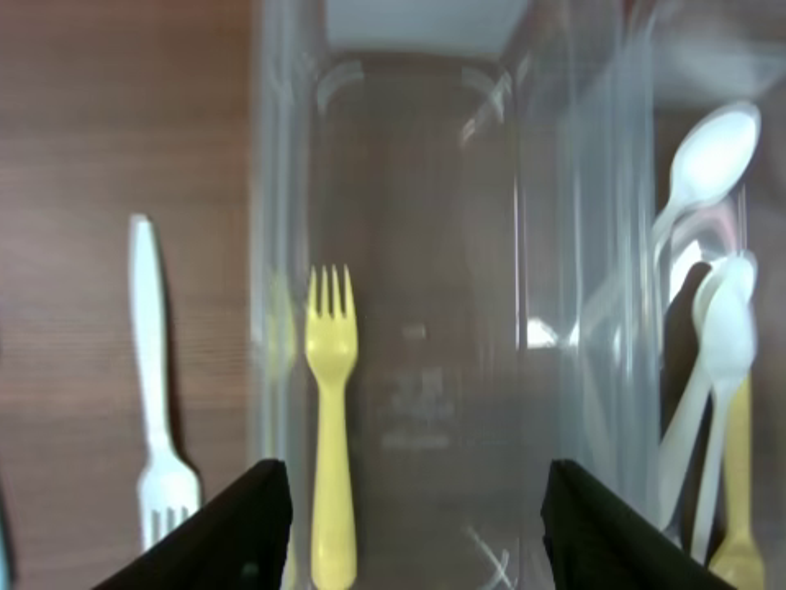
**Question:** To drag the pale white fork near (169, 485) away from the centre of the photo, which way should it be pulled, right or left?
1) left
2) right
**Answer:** 1

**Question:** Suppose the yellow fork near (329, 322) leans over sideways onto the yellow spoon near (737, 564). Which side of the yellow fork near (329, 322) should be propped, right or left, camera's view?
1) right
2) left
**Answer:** 1

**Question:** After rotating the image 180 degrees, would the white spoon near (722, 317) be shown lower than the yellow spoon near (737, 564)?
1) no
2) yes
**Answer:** 2

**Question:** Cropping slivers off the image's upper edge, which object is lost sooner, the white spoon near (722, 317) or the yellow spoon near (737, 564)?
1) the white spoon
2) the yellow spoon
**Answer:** 1

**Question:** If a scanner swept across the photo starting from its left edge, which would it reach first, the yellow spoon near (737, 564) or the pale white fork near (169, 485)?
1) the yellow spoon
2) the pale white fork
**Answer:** 2

